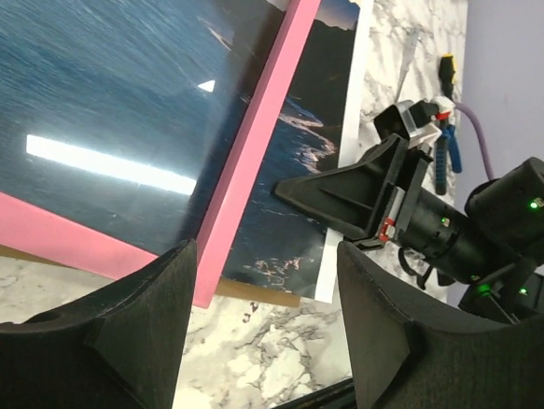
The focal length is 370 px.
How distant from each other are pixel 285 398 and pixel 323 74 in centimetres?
30.6

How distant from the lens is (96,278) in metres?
0.21

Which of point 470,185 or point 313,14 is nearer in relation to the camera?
point 313,14

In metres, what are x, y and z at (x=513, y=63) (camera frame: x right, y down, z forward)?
(0.464, -0.270, 0.680)

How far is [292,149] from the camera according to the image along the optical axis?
30.9cm

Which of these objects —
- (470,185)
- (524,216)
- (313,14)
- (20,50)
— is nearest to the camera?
(20,50)

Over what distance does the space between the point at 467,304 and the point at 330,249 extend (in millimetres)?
128

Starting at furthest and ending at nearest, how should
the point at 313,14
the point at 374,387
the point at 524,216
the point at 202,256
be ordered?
the point at 313,14
the point at 524,216
the point at 202,256
the point at 374,387

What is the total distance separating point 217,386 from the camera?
282 millimetres

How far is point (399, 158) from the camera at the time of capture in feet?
1.02

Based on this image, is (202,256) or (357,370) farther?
(202,256)

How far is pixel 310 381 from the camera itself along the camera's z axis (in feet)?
1.21

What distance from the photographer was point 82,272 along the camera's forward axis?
8.20 inches

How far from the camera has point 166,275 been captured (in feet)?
0.36

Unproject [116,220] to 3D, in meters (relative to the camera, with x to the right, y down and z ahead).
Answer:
(-0.092, 0.010, 0.217)

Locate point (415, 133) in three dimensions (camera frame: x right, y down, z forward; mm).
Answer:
(137, -68, 343)

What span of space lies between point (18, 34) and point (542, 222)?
360mm

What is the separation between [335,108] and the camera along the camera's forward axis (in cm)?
34.3

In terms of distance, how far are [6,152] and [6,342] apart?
0.17 metres

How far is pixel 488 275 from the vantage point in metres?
0.32

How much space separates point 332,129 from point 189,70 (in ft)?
0.46

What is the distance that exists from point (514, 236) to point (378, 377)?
10.47 inches

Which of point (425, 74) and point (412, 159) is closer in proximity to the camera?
point (412, 159)
